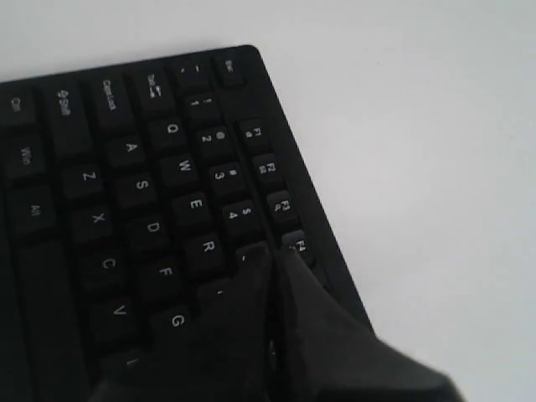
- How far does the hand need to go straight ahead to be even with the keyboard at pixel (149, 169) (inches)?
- 2.7 in.
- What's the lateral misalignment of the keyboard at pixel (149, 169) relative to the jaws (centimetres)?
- Left 5.2 cm.
